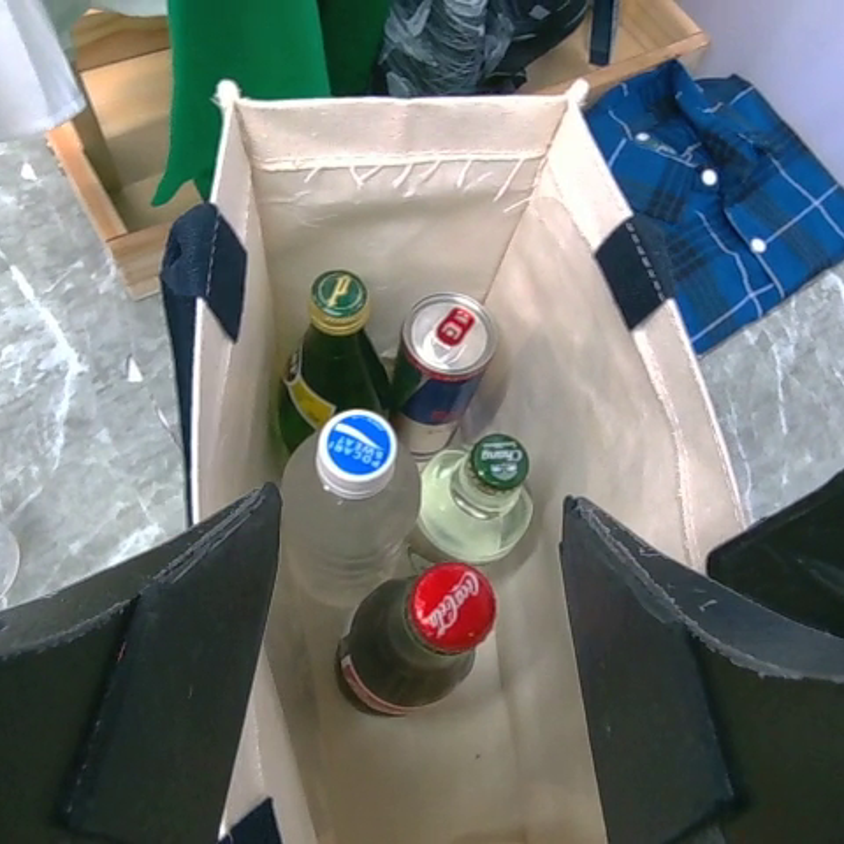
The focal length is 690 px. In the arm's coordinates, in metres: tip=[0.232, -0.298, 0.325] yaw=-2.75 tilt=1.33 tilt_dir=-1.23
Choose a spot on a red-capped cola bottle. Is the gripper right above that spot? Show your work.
Red-capped cola bottle: pixel (415, 642)
Going straight down, the gripper lands at: (364, 619)
Gap right in the image ≈ 0.013 m
Gap up in the image ≈ -0.016 m
Image right, in the arm's axes = (cos(yaw), sin(yaw)) = (cos(-2.75), sin(-2.75)) = (-0.924, -0.382)
Image up, in the arm's axes = (-sin(yaw), cos(yaw)) = (0.382, -0.924)
Move = gap right × image right + gap up × image up = 0.013 × (-0.924, -0.382) + (-0.016) × (0.382, -0.924) = (-0.018, 0.010) m
Target = tip + move = (0.232, -0.298) + (-0.018, 0.010) = (0.214, -0.288) m
Length of the move = √((-0.018)² + 0.010²) = 0.021 m
Lined up (within 0.02 m)? 0.021 ≥ 0.02, so no
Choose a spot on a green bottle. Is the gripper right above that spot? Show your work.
Green bottle: pixel (327, 361)
Going straight down, the gripper lands at: (364, 619)
Gap right in the image ≈ -0.024 m
Gap up in the image ≈ 0.128 m
Image right, in the arm's axes = (cos(yaw), sin(yaw)) = (cos(-2.75), sin(-2.75)) = (-0.924, -0.382)
Image up, in the arm's axes = (-sin(yaw), cos(yaw)) = (0.382, -0.924)
Move = gap right × image right + gap up × image up = -0.024 × (-0.924, -0.382) + 0.128 × (0.382, -0.924) = (0.071, -0.109) m
Target = tip + move = (0.232, -0.298) + (0.071, -0.109) = (0.303, -0.407) m
Length of the move = √(0.071² + (-0.109)²) = 0.130 m
Lined up (within 0.02 m)? 0.130 ≥ 0.02, so no
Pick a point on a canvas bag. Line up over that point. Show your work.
Canvas bag: pixel (415, 194)
Going straight down, the gripper lands at: (364, 619)
Gap right in the image ≈ 0.007 m
Gap up in the image ≈ 0.177 m
Image right, in the arm's axes = (cos(yaw), sin(yaw)) = (cos(-2.75), sin(-2.75)) = (-0.924, -0.382)
Image up, in the arm's axes = (-sin(yaw), cos(yaw)) = (0.382, -0.924)
Move = gap right × image right + gap up × image up = 0.007 × (-0.924, -0.382) + 0.177 × (0.382, -0.924) = (0.061, -0.166) m
Target = tip + move = (0.232, -0.298) + (0.061, -0.166) = (0.293, -0.464) m
Length of the move = √(0.061² + (-0.166)²) = 0.177 m
Lined up already (within 0.02 m)? 0.177 ≥ 0.02, so no
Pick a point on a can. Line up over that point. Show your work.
Can: pixel (445, 343)
Going straight down, the gripper lands at: (364, 619)
Gap right in the image ≈ 0.038 m
Gap up in the image ≈ 0.154 m
Image right, in the arm's axes = (cos(yaw), sin(yaw)) = (cos(-2.75), sin(-2.75)) = (-0.924, -0.382)
Image up, in the arm's axes = (-sin(yaw), cos(yaw)) = (0.382, -0.924)
Move = gap right × image right + gap up × image up = 0.038 × (-0.924, -0.382) + 0.154 × (0.382, -0.924) = (0.024, -0.157) m
Target = tip + move = (0.232, -0.298) + (0.024, -0.157) = (0.256, -0.455) m
Length of the move = √(0.024² + (-0.157)²) = 0.159 m
Lined up already (within 0.02 m)? 0.159 ≥ 0.02, so no
